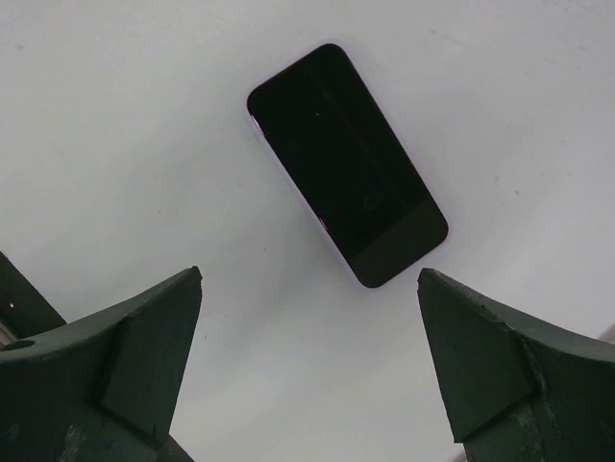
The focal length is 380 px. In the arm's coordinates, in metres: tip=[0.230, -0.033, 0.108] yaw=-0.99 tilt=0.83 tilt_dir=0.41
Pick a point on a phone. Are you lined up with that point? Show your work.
Phone: pixel (346, 164)
Spot straight below the gripper: (285, 249)
Offset right in the image: about 0.040 m
Offset up in the image: about 0.053 m
Image right, in the arm's axes = (cos(yaw), sin(yaw)) = (cos(-0.99), sin(-0.99)) = (0.549, -0.836)
Image up, in the arm's axes = (-sin(yaw), cos(yaw)) = (0.836, 0.549)
Move = offset right * image right + offset up * image up = 0.040 * (0.549, -0.836) + 0.053 * (0.836, 0.549) = (0.066, -0.004) m
New position = tip + move = (0.230, -0.033) + (0.066, -0.004) = (0.296, -0.037) m
Length of the move = sqrt(0.066^2 + (-0.004)^2) = 0.066 m
Lined up (within 0.02 m)? 0.066 >= 0.02, so no
